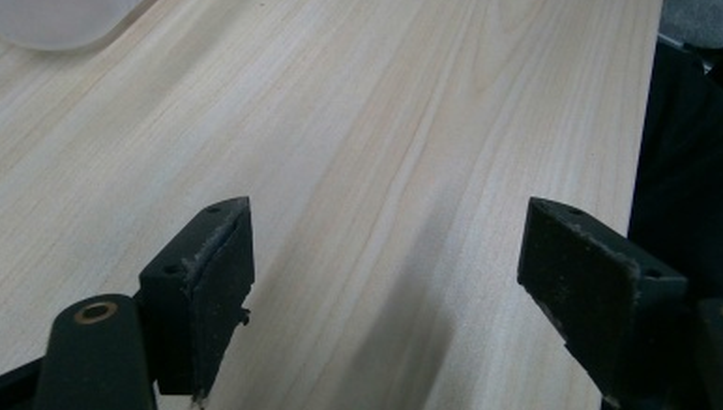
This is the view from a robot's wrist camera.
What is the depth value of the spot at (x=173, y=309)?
6.5 cm.
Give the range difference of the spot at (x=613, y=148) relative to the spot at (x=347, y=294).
4.0 cm.
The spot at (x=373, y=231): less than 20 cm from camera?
Yes.
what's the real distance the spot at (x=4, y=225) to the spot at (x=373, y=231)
10.7 cm.
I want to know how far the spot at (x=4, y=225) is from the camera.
11.3 cm.
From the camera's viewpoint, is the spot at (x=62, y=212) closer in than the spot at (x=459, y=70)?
Yes.
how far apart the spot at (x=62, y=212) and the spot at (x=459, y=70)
14.8 cm.
